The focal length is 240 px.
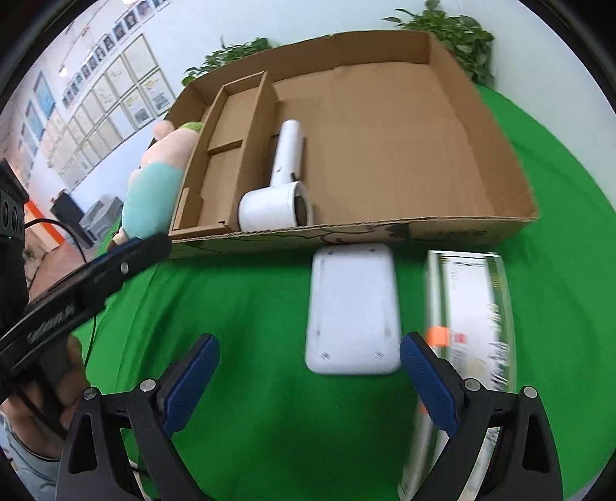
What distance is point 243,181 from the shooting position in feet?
0.719

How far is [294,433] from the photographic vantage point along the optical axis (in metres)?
0.152

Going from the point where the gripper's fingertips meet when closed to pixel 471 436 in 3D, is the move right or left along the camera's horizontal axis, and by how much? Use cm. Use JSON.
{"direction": "right", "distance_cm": 4.6}

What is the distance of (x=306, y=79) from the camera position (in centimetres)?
28.5

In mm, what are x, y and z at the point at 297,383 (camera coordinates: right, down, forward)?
(-7, 93, 171)

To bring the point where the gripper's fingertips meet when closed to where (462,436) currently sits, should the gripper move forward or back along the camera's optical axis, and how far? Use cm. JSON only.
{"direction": "back", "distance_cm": 8.6}

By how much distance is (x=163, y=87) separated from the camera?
33.00 inches

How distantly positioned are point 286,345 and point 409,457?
0.140 m

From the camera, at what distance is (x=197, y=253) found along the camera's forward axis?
0.842ft

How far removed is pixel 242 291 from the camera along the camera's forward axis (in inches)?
9.01

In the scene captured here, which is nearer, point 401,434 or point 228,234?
point 401,434

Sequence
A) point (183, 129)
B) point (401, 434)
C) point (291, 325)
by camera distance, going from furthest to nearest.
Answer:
point (183, 129), point (291, 325), point (401, 434)

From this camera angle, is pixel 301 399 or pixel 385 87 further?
pixel 385 87

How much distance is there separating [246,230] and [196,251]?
3.31 inches

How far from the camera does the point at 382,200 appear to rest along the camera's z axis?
20.5 centimetres

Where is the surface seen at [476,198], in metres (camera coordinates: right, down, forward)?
(0.159, -0.063, 0.175)

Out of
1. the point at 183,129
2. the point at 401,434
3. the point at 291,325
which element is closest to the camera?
the point at 401,434

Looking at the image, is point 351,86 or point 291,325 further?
point 351,86

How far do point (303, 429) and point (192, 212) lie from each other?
9.23 inches

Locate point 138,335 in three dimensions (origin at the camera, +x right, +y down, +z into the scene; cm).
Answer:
(-21.6, 9.0, 23.7)

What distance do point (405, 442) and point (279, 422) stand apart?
10.0 cm

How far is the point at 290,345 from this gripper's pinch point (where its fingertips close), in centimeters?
6.7

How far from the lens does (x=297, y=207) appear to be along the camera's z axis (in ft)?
0.679

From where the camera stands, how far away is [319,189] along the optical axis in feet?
0.753

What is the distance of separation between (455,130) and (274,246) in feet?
0.793

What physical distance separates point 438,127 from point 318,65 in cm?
20.2

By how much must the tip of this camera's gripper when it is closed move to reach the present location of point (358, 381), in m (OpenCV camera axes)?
(0.038, 0.052, 0.034)
